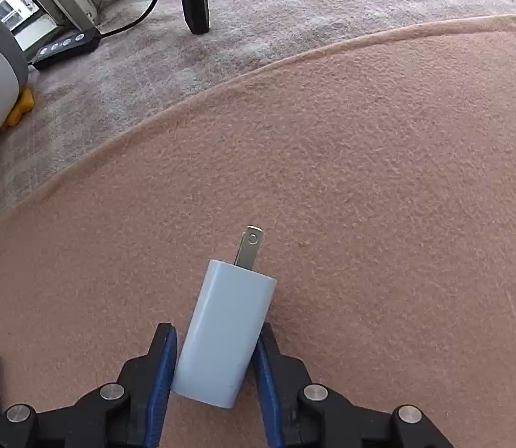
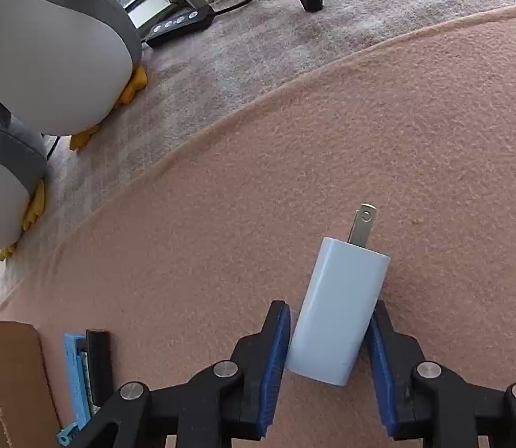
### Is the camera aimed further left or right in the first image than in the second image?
right

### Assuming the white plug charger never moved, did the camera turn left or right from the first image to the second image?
left

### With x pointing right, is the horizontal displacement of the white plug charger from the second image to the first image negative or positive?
negative

